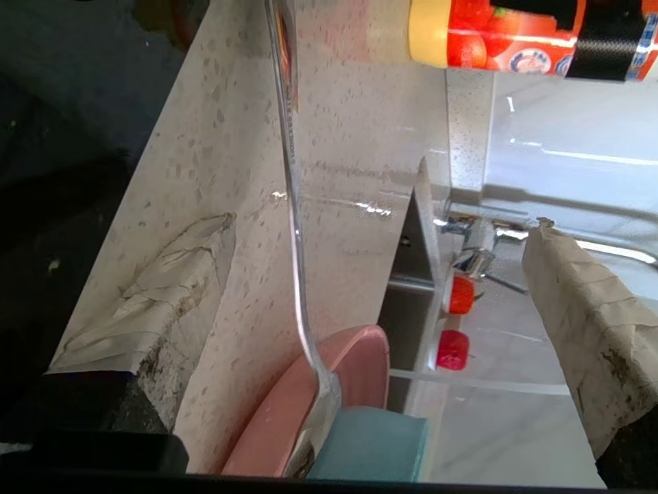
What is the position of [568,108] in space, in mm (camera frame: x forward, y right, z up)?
(478, 258, 149)

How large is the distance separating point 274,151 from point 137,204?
0.07 m

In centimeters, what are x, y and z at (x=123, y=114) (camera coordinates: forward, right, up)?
(9.9, -4.6, 2.9)

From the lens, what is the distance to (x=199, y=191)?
133mm

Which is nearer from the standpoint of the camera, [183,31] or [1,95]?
[1,95]

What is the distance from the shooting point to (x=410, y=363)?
2.799 feet

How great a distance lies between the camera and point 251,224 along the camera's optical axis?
0.17 m

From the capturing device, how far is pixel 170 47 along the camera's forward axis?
0.11 meters

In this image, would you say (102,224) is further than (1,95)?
Yes

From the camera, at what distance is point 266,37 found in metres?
0.15

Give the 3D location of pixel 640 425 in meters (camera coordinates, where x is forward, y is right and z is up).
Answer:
(0.076, 0.054, -0.031)

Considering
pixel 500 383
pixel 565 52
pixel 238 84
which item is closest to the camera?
pixel 238 84

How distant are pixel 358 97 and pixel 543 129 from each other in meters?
0.37

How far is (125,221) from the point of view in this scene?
0.350 feet

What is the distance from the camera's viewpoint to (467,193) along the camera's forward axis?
0.74 m

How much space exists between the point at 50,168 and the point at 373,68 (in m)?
0.21

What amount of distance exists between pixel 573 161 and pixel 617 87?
5.95 inches

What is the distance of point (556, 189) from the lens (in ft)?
2.08

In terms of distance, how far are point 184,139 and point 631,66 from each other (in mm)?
279

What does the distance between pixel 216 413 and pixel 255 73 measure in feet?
0.40

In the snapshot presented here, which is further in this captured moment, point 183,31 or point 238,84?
point 238,84

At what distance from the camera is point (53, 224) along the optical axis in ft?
0.29

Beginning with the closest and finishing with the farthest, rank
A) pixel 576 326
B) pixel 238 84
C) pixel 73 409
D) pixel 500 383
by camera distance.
pixel 73 409, pixel 576 326, pixel 238 84, pixel 500 383
